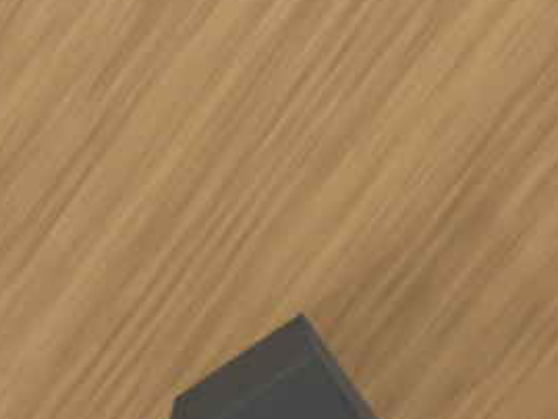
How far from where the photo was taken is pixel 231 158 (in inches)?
9.48

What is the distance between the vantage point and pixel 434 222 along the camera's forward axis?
24.5 cm

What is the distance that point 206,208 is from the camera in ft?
0.794

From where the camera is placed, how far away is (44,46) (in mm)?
236

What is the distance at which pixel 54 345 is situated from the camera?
24.4 cm
